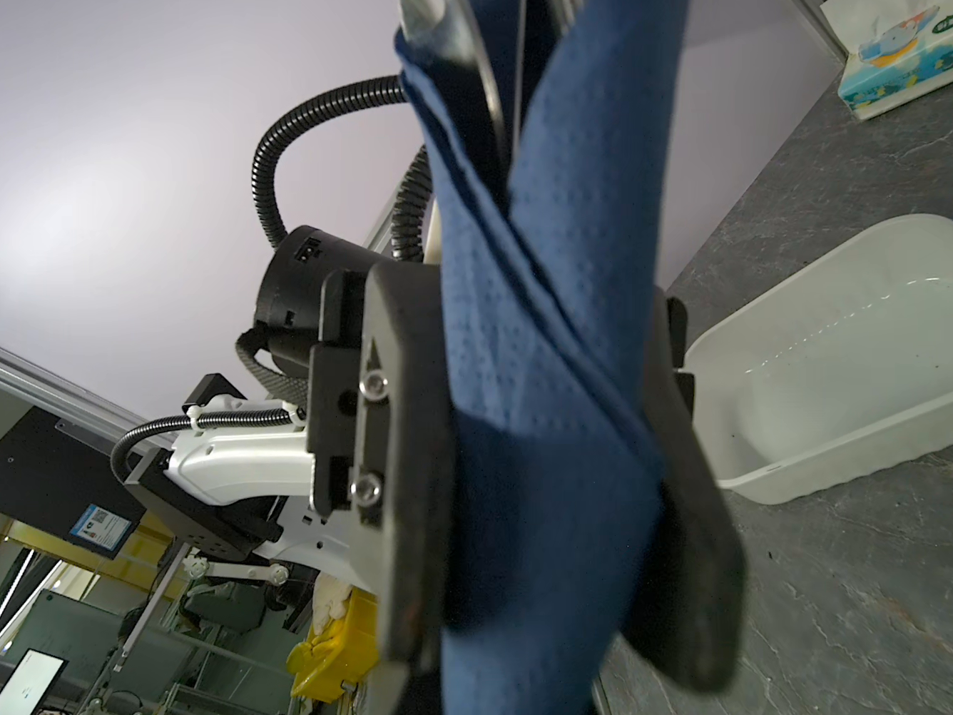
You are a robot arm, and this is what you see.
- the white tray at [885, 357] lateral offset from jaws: right 13 inches
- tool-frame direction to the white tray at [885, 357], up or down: down
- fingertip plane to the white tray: 11 inches
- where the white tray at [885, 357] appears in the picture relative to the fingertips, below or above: above
